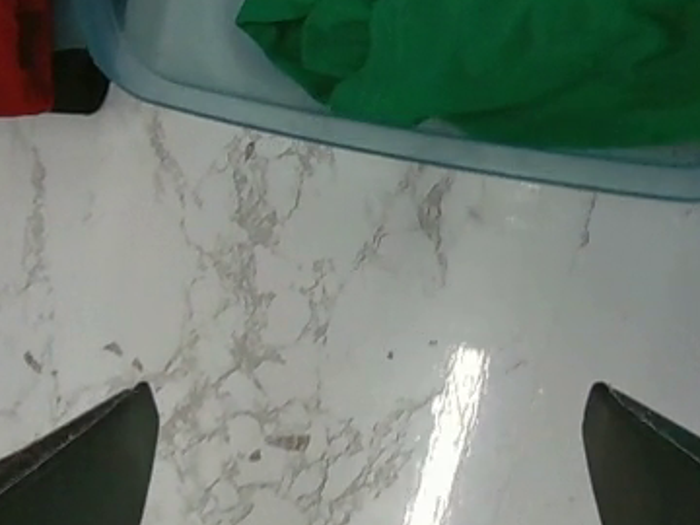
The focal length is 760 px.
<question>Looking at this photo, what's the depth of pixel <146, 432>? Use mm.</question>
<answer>Approximately 147 millimetres</answer>
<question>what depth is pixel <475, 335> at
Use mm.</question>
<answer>Approximately 347 millimetres</answer>
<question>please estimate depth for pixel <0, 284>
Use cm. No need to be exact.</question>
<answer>Approximately 49 centimetres</answer>
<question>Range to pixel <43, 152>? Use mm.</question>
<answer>Approximately 482 millimetres</answer>
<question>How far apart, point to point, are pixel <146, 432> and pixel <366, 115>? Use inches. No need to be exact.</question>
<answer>Approximately 7 inches</answer>
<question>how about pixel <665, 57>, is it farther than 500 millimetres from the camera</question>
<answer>No</answer>
